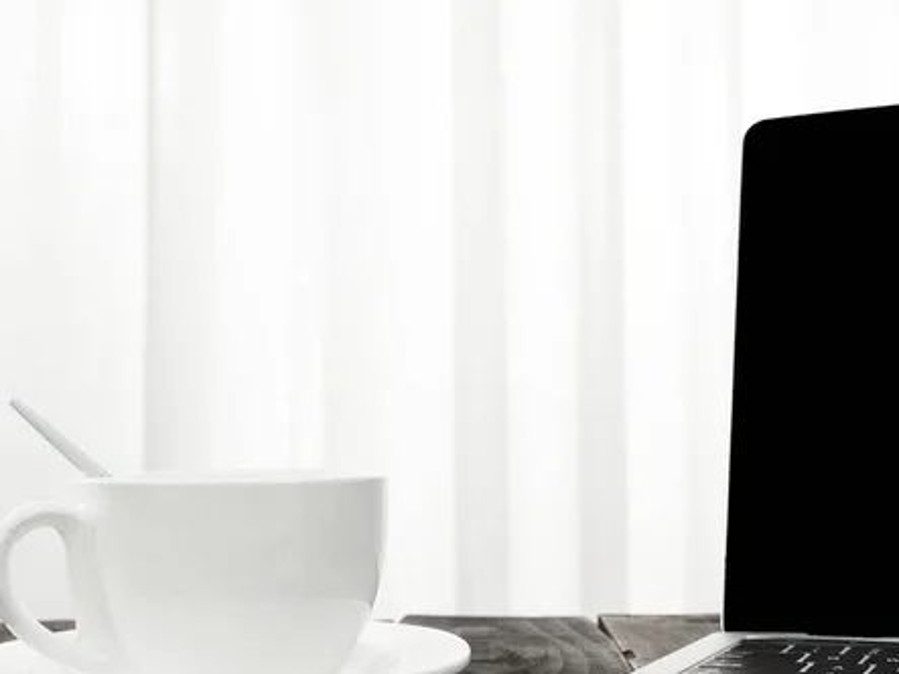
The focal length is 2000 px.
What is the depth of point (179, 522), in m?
0.596
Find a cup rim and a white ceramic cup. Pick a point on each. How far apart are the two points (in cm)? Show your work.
Cup rim: at (236, 478), depth ≈ 64.9 cm
White ceramic cup: at (208, 577), depth ≈ 59.8 cm
Difference in the image plane ≈ 2.8 cm
Depth difference = 64.9 - 59.8 = 5.1 cm
Distance = √(difference in the image plane² + depth difference²) = √(2.8² + 5.1²) = 5.8 cm
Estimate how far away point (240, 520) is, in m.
0.597
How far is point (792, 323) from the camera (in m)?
0.794
